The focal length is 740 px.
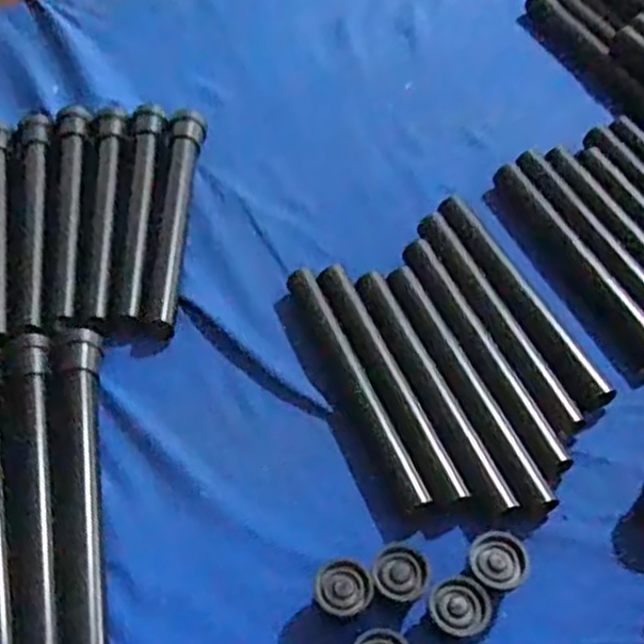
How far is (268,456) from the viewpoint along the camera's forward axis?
1.667 ft

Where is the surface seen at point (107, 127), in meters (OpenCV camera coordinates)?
(-0.196, -0.175, 0.687)

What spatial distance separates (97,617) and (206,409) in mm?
167

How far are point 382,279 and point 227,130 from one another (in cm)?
24.0

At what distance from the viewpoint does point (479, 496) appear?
0.473m

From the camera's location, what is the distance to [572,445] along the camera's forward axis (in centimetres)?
51.6

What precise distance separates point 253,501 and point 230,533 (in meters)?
0.027

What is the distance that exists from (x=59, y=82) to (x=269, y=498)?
1.665 ft

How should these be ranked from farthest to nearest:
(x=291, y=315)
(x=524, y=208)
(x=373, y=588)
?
1. (x=524, y=208)
2. (x=291, y=315)
3. (x=373, y=588)

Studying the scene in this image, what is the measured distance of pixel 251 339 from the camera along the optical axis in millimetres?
571

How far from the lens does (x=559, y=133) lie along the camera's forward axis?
0.703 m

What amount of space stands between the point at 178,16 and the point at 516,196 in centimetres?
43.0

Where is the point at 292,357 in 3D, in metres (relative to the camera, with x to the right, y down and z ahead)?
(-0.023, 0.028, 0.560)

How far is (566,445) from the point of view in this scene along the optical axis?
0.515m

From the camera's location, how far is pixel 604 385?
529 mm

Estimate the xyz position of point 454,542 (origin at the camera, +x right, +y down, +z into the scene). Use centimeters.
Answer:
(8.5, 14.1, 46.2)

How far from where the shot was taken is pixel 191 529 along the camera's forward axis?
0.467 metres

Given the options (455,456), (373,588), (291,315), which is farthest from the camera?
(291,315)

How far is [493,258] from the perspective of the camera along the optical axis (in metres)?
0.601

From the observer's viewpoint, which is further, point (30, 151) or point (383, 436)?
point (30, 151)

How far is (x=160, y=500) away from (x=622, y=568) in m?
0.302

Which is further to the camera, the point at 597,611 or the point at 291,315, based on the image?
the point at 291,315
